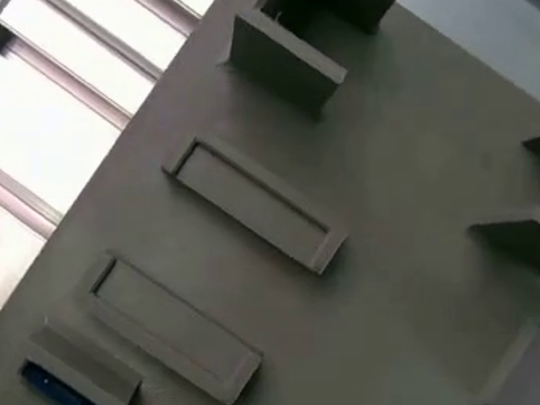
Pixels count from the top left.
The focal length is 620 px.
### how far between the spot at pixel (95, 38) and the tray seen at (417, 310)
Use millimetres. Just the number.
137

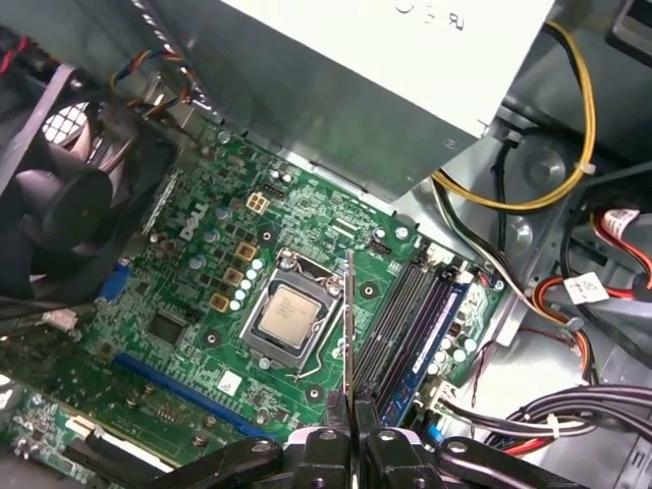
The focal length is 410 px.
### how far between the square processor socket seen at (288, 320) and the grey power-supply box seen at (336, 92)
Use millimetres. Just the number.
152

